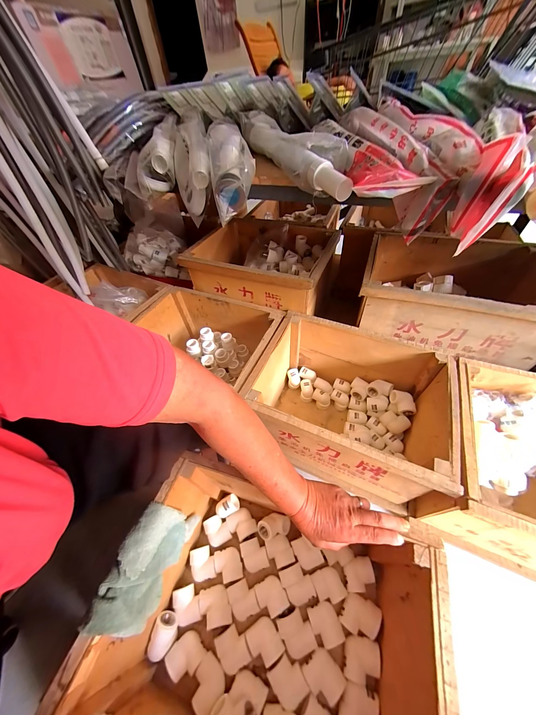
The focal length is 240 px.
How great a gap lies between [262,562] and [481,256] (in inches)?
37.56

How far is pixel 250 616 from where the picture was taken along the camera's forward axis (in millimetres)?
461

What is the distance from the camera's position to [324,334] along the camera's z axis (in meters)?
0.650

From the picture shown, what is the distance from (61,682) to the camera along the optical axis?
0.275 metres

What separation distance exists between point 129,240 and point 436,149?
37.70 inches

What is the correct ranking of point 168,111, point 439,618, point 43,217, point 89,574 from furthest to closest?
point 168,111 → point 43,217 → point 89,574 → point 439,618

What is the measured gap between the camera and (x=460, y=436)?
413mm

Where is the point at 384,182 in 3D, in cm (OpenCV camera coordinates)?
(16.3, -24.4, 32.9)

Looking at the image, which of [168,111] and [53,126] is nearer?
[53,126]

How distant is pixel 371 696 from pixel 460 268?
95.9 centimetres

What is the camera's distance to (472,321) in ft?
1.669

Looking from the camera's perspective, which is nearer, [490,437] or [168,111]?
[490,437]

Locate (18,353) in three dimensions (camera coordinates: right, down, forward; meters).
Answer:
(-0.132, -0.002, 0.124)

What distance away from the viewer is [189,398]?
0.215 meters

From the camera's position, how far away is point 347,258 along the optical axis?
85.0 cm

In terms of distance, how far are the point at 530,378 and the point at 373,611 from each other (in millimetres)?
558

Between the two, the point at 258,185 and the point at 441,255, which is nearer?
the point at 258,185

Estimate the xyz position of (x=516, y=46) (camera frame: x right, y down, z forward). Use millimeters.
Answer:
(736, -922, 698)

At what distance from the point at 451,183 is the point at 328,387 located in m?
0.545

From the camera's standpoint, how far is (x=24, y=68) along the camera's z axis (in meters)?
0.428

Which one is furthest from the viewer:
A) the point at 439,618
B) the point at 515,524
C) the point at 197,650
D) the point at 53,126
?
the point at 53,126

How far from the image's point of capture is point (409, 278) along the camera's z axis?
30.26 inches

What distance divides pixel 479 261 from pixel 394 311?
35.3 cm
